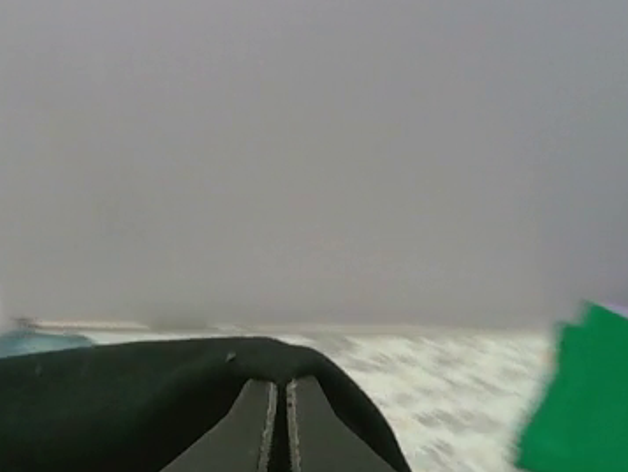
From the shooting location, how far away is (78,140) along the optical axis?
2.906 feet

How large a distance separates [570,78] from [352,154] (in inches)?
9.69

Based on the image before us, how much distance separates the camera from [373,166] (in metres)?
0.83

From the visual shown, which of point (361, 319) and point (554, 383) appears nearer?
point (554, 383)

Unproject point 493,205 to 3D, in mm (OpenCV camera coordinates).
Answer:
(211, -35, 827)

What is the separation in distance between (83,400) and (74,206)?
34.17 inches

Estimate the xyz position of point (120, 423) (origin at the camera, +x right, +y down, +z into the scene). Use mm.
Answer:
(-40, 39, 140)

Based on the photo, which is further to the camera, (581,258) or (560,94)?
(581,258)

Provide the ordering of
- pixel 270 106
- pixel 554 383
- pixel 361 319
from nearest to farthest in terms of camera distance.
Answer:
pixel 554 383
pixel 270 106
pixel 361 319

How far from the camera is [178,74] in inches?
31.49

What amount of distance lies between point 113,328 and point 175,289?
150mm

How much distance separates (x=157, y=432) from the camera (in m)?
0.14

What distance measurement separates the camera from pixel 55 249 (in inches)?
40.23

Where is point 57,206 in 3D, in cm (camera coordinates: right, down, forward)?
(-36.3, -4.1, 96.8)

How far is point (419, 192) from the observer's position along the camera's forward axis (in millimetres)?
836

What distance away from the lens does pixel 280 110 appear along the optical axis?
802 millimetres

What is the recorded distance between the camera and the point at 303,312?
39.32 inches

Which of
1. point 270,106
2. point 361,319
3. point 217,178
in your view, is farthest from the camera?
point 361,319

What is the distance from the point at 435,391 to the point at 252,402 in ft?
2.47

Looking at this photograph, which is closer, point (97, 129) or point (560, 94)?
point (560, 94)

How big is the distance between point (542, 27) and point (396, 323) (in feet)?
1.40

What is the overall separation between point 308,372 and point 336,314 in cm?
85.8

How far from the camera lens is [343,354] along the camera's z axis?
91.4 centimetres
